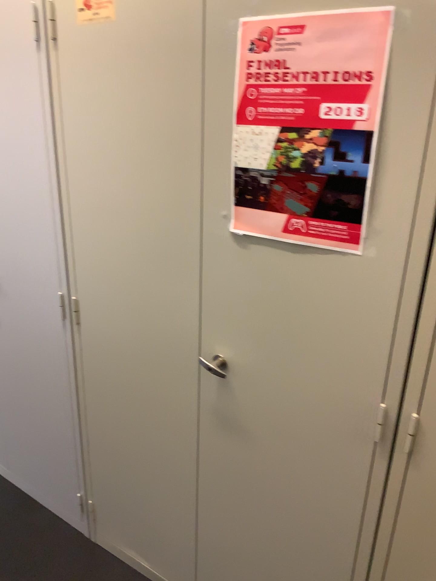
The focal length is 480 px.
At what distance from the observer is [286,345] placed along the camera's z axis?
1.10 metres

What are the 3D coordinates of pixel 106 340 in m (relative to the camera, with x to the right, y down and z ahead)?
(-0.33, 0.17, 1.46)

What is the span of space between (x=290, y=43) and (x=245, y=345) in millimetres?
654

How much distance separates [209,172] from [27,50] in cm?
68

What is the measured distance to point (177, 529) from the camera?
152 centimetres

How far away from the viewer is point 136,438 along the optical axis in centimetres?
151

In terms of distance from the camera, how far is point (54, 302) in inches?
61.4

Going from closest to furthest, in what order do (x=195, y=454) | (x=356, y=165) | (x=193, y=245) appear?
1. (x=356, y=165)
2. (x=193, y=245)
3. (x=195, y=454)

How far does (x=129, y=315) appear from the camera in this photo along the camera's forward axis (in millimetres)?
1367

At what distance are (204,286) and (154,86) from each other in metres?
0.48

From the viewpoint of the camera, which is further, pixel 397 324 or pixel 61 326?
pixel 61 326

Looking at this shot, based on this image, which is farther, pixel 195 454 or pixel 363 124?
pixel 195 454

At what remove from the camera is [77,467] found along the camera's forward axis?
176 cm

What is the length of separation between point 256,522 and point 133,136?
3.47ft

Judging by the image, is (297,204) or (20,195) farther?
(20,195)

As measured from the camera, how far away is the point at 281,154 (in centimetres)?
96

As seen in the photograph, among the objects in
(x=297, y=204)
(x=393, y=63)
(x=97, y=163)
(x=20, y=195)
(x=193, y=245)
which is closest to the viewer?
(x=393, y=63)

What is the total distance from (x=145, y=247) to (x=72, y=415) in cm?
76

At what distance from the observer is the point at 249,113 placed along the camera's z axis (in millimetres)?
974

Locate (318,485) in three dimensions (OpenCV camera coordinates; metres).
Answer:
(0.24, 0.48, 1.15)

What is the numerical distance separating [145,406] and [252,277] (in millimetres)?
587

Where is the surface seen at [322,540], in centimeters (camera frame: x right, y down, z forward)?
(26, 63, 119)

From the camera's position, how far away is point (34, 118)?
1.38 metres
